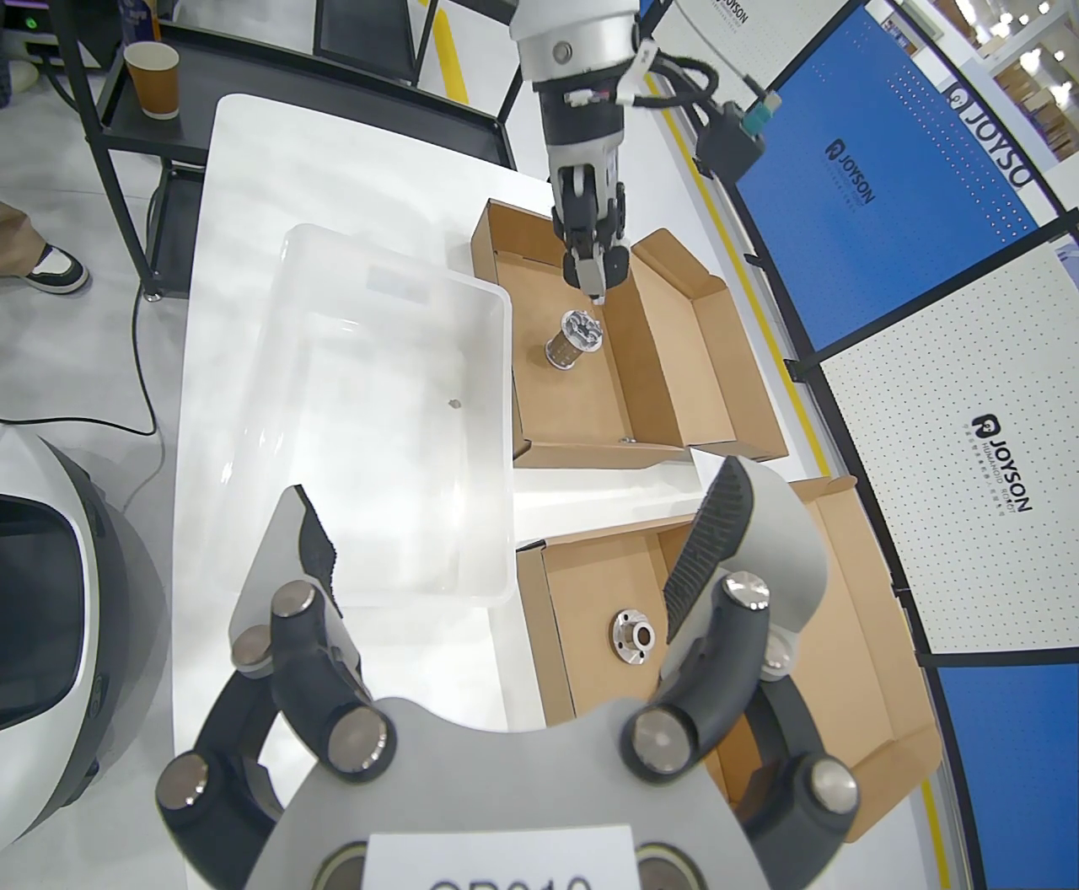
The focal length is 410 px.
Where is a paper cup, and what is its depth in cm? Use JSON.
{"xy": [152, 63], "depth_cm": 56.7}
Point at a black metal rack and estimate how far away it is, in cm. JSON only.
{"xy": [219, 66], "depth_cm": 72.5}
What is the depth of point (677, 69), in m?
0.248
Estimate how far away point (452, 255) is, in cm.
49.4
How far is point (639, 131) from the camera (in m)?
2.178
